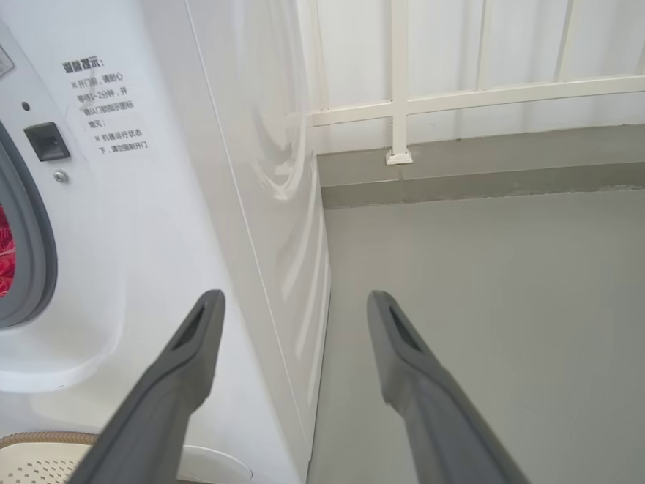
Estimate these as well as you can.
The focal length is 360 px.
Tell me how far into the scene the spot at pixel column 255, row 458 sits, measured from the camera.
=> 384 mm.
How far does the white railing @ column 397, row 68 lie from the point of view of this shot?
=> 1047 mm.
Tell me how far it is between the white railing @ column 397, row 68 and the spot at pixel column 96, row 235.
=> 994 mm.
How far does the camera sit from the spot at pixel column 96, row 235?
=> 249 mm.
Between the spot at pixel column 592, row 146 and the spot at pixel column 203, row 129, which is nearer the lens?
=> The spot at pixel column 203, row 129.
